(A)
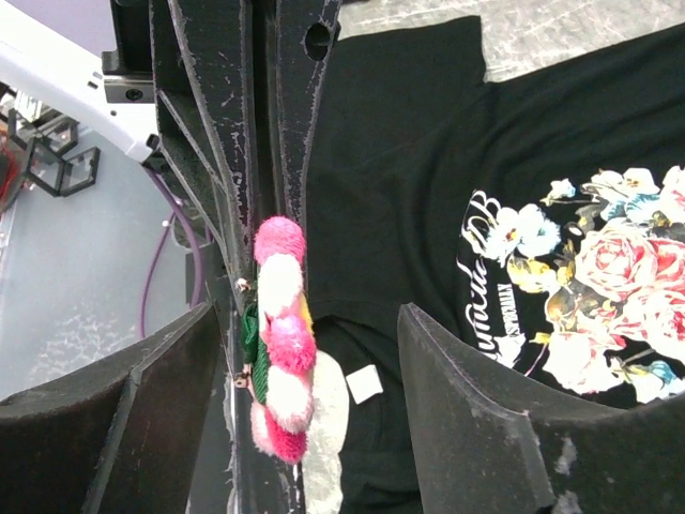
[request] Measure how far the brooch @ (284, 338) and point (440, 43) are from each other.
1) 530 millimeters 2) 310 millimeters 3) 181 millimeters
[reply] 1
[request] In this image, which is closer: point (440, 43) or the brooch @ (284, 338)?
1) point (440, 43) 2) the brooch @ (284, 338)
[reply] 2
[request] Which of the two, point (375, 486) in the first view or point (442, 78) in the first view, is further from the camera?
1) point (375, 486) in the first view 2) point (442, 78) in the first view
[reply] 2
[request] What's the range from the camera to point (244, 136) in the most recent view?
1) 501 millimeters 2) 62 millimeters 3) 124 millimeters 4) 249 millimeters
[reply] 3
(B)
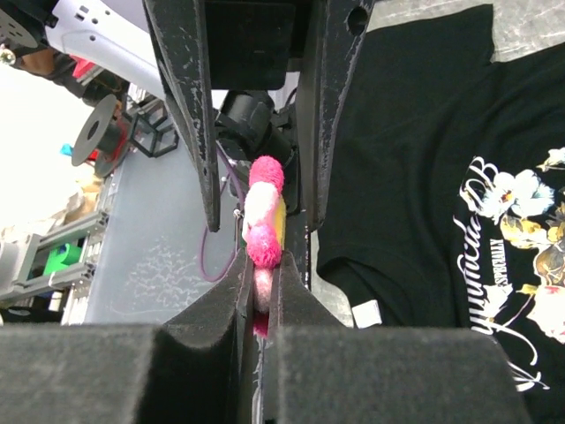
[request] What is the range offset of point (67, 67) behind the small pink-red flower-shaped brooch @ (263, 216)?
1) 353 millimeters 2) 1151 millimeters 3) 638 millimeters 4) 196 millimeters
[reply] 2
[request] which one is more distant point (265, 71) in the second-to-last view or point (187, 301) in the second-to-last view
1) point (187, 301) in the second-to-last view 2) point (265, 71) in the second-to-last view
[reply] 1
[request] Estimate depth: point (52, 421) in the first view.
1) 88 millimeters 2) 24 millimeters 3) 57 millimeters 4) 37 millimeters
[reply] 3
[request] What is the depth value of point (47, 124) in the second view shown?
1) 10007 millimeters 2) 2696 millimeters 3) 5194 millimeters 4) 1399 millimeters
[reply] 4
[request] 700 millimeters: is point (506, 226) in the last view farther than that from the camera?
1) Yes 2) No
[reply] 2
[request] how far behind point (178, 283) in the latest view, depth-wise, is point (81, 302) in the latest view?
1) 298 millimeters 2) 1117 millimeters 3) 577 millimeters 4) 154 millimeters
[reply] 4
